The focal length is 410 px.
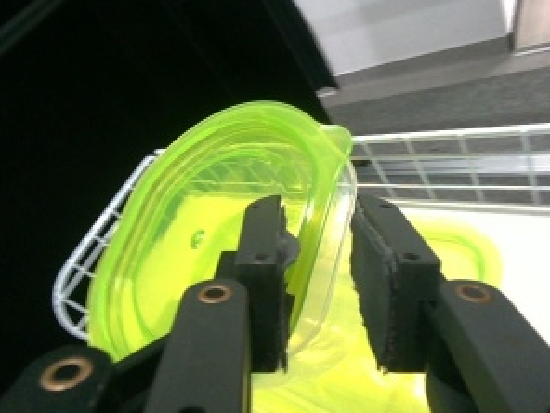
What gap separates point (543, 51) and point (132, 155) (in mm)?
1455

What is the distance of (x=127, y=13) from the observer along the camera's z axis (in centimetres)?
125.2

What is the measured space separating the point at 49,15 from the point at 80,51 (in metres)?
0.109

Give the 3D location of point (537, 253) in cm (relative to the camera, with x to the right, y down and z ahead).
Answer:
(11.9, 2.2, 18.0)

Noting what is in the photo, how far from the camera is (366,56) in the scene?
1785 millimetres

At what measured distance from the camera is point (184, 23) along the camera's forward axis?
4.623 ft

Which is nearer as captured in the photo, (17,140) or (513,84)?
(17,140)

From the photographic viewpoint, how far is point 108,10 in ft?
3.957

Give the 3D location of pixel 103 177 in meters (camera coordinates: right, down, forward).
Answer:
(-0.521, -0.088, 1.237)

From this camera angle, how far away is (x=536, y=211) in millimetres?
192

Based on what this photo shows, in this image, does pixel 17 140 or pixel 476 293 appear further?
pixel 17 140

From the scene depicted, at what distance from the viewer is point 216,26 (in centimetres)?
143.9

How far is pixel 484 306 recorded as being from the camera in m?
0.066

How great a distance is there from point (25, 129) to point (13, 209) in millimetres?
208

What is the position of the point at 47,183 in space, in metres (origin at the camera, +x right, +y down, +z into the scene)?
(-0.617, -0.063, 1.106)

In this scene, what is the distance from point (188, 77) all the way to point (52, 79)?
1.564 feet

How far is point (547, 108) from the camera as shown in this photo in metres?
1.245

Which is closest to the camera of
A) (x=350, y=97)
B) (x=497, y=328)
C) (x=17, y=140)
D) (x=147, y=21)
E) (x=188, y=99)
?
(x=497, y=328)

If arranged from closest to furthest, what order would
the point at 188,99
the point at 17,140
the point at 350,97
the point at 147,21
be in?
the point at 17,140 < the point at 147,21 < the point at 188,99 < the point at 350,97

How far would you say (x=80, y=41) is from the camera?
3.752 feet

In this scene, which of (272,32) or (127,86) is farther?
(272,32)

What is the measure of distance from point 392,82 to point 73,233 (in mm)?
1367

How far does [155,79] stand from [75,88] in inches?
11.16
